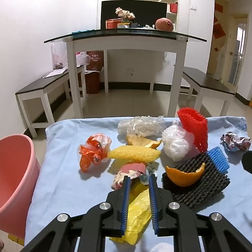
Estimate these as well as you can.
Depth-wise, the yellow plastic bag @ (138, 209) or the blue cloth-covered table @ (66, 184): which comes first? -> the yellow plastic bag
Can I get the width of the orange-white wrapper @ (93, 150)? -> 4.2 cm
